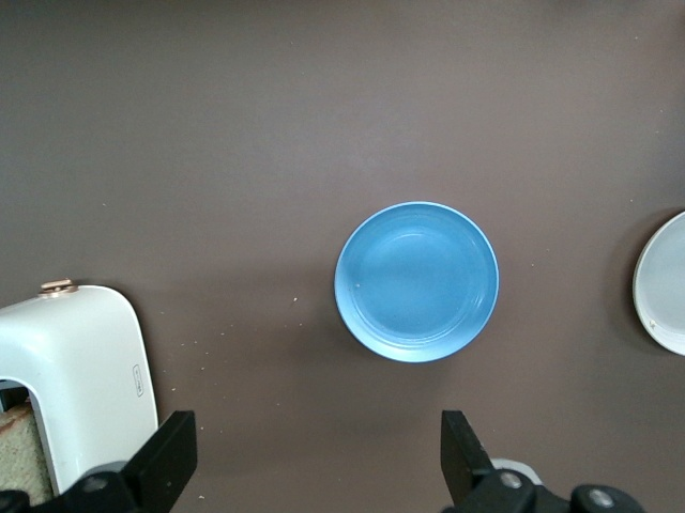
- depth check: the spot at pixel (615, 79) beyond the spot at pixel (36, 308)? Return JSON.
- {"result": true}
- How far does the spot at pixel (286, 241) sit from the spot at pixel (204, 294), in cm? Return JSON.
- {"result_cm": 12.3}
- Estimate, in the real 3D scene, the distance from the spot at pixel (253, 374) to the spot at pixel (615, 79). I need it in cm. Return JSON.
- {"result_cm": 57.8}
